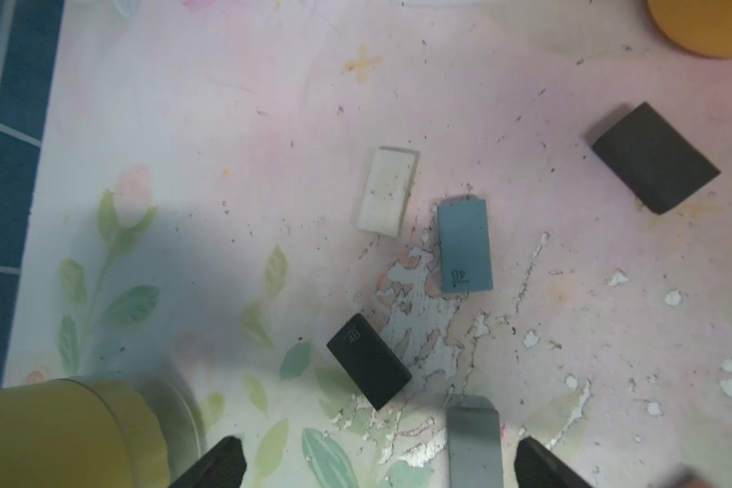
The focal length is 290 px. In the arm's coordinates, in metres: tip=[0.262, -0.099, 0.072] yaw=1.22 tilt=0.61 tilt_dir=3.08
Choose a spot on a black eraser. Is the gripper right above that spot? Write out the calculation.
Black eraser: pixel (359, 349)
Going straight down, the gripper lands at: (403, 387)
Error right in the image ≈ -0.024 m
Error up in the image ≈ 0.018 m
Image right, in the arm's axes = (cos(yaw), sin(yaw)) = (cos(1.22), sin(1.22)) = (0.344, 0.939)
Image up, in the arm's axes = (-sin(yaw), cos(yaw)) = (-0.939, 0.344)
Move = error right × image right + error up × image up = -0.024 × (0.344, 0.939) + 0.018 × (-0.939, 0.344) = (-0.025, -0.016) m
Goal = tip + move = (0.262, -0.099) + (-0.025, -0.016) = (0.237, -0.115) m
Distance to move = √((-0.025)² + (-0.016)²) = 0.030 m
Lined up (within 0.02 m)? 0.030 ≥ 0.02, so no
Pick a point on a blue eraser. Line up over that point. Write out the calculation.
Blue eraser: pixel (462, 217)
Going straight down, the gripper lands at: (403, 387)
Error right in the image ≈ 0.032 m
Error up in the image ≈ 0.081 m
Image right, in the arm's axes = (cos(yaw), sin(yaw)) = (cos(1.22), sin(1.22)) = (0.344, 0.939)
Image up, in the arm's axes = (-sin(yaw), cos(yaw)) = (-0.939, 0.344)
Move = error right × image right + error up × image up = 0.032 × (0.344, 0.939) + 0.081 × (-0.939, 0.344) = (-0.065, 0.058) m
Goal = tip + move = (0.262, -0.099) + (-0.065, 0.058) = (0.197, -0.041) m
Distance to move = √((-0.065)² + 0.058²) = 0.087 m
Lined up to begin with (within 0.02 m)? 0.087 ≥ 0.02, so no
